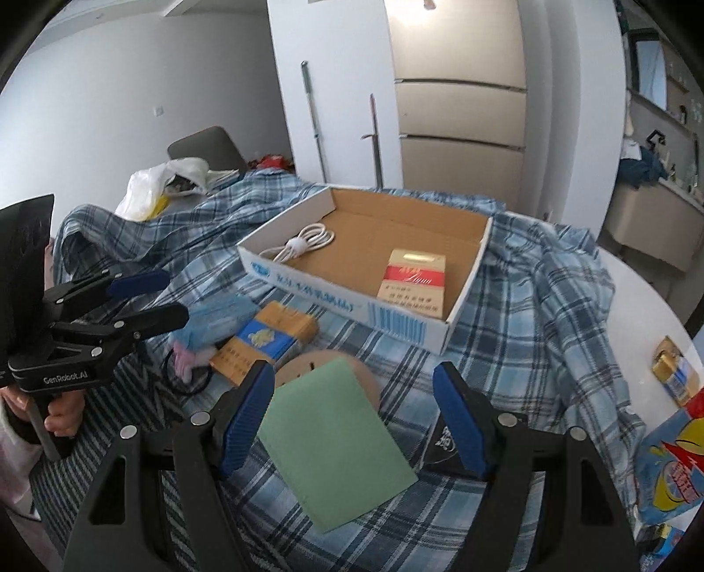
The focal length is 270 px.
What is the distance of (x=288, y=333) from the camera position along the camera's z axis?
0.702 feet

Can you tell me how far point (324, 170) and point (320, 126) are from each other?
1.093 ft

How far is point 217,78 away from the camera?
6.328ft

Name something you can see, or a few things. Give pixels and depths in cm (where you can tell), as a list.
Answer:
- green cloth-like sheet (335, 445): 14.0 cm
- round tan disc (308, 365)

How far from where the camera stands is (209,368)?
213 mm

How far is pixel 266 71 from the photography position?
2.404 m

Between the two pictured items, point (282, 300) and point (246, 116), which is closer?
point (282, 300)

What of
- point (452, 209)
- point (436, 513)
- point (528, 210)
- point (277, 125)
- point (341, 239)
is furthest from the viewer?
point (277, 125)

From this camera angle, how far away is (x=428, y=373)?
0.638 feet

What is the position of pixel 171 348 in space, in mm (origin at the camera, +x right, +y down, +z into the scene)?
(-182, 56, 227)

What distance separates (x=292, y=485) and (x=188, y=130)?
2.962 metres

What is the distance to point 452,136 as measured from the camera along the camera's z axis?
0.894 meters

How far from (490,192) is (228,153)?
113.6 centimetres

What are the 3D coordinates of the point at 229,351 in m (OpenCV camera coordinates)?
(-0.100, 0.048, 0.203)

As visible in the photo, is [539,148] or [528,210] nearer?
[539,148]

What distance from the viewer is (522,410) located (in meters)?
0.154

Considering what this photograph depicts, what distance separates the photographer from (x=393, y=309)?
197mm

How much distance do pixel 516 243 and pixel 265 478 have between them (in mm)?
350
